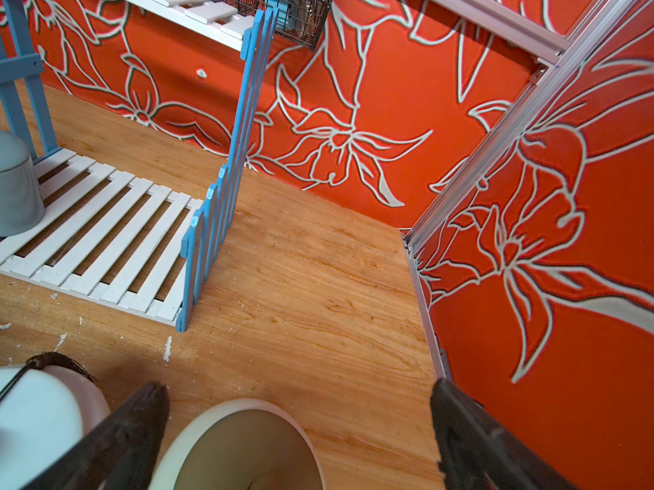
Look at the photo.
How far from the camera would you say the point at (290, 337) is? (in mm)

Around 375 mm.

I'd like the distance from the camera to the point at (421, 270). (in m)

Around 0.688 m.

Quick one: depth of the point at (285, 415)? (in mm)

Around 215 mm.

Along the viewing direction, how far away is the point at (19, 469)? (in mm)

Around 124 mm.

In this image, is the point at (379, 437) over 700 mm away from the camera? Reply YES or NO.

NO.

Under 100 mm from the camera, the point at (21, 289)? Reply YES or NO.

NO.

